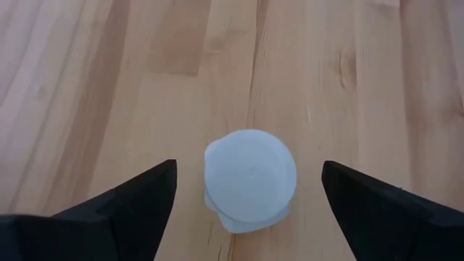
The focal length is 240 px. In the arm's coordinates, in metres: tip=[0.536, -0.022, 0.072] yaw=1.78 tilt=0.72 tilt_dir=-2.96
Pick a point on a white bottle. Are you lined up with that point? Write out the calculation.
White bottle: at (250, 167)
Going straight down, the gripper lands at: (255, 173)
Gap right in the picture ≈ -0.003 m
Gap up in the picture ≈ 0.000 m
Picture right, in the arm's axes = (cos(yaw), sin(yaw)) = (cos(1.78), sin(1.78)) = (-0.208, 0.978)
Picture up, in the arm's axes = (-sin(yaw), cos(yaw)) = (-0.978, -0.208)
Move = gap right * picture right + gap up * picture up = -0.003 * (-0.208, 0.978) + 0.000 * (-0.978, -0.208) = (0.001, -0.003) m
Goal = tip + move = (0.536, -0.022) + (0.001, -0.003) = (0.537, -0.025) m
Distance to move = sqrt(0.001^2 + (-0.003)^2) = 0.003 m
Lined up (within 0.02 m)? 0.003 < 0.02, so yes
